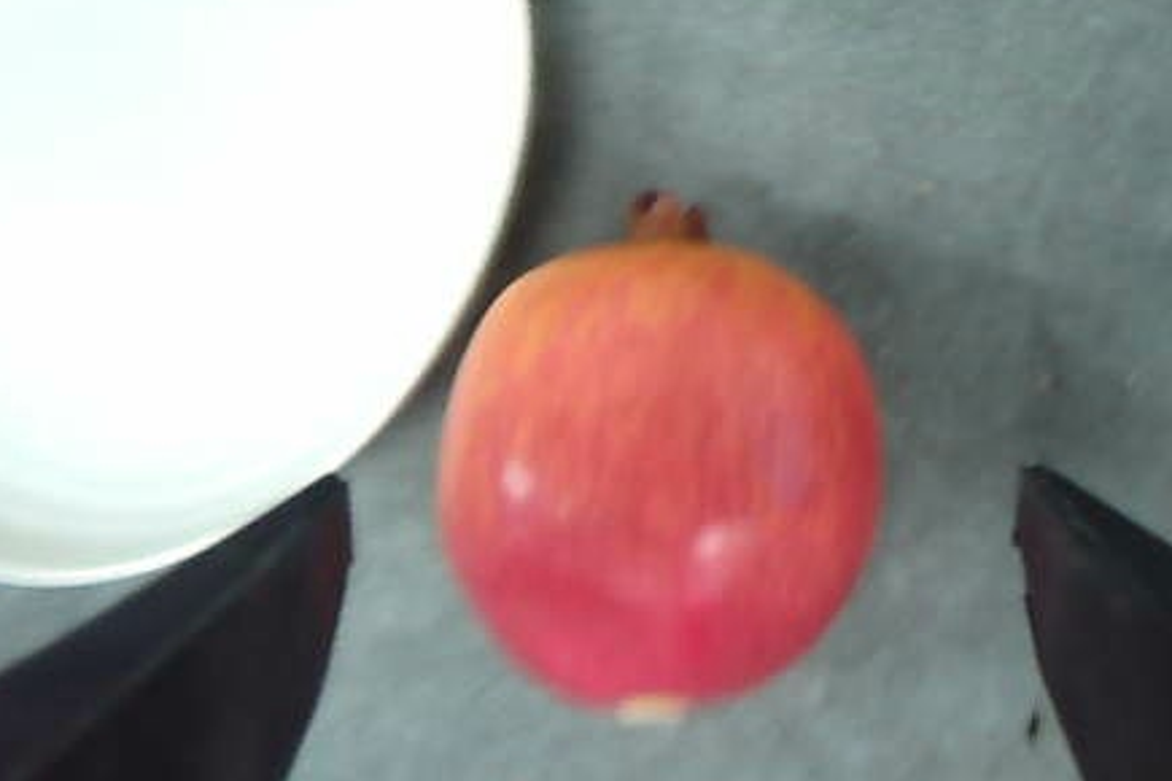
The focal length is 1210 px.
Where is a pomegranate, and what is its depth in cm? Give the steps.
Position in the image: (661, 478)
Opposite edges: (528, 276), (792, 660)
Size in the image = √((792 − 528)² + (660 − 276)²) = 466 px
True size ≈ 7.4 cm
Depth = focal length × true size ÷ size in the image = 1210 × 7.4 ÷ 466 = 19.2 cm
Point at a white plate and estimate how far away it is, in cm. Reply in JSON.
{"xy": [168, 47], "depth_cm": 30.6}
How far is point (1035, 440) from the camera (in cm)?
23.5
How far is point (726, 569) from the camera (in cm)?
18.0
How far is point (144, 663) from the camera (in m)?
0.086
